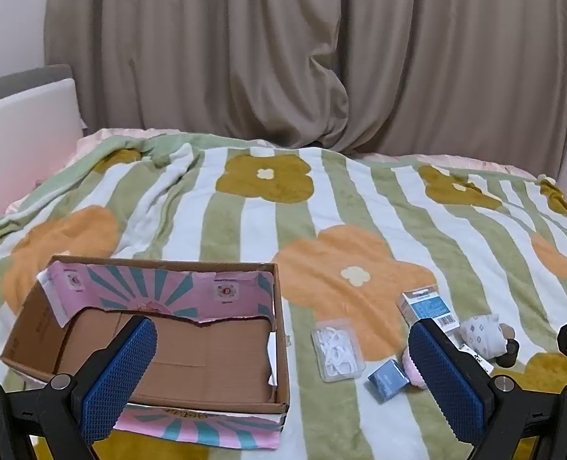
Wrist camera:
Let me know how far beyond the spot at pixel column 310, row 346 the spot at pixel column 112, row 254 sits along the viewing direction.

13.3 centimetres.

Determine whether the spot at pixel column 48, row 266 is located at a distance greater than 60 centimetres from the camera. (yes/no)

No.

Let me know the depth of the spot at pixel column 53, row 332.

29.4 centimetres.

What's the distance between the spot at pixel column 111, row 363 and the spot at pixel column 48, row 288?

34.1 centimetres.

What depth does the camera see the spot at pixel column 337, row 178 at?

77.4 centimetres.

Which is farther out, the spot at pixel column 111, row 363 or the spot at pixel column 48, row 288?

The spot at pixel column 48, row 288.

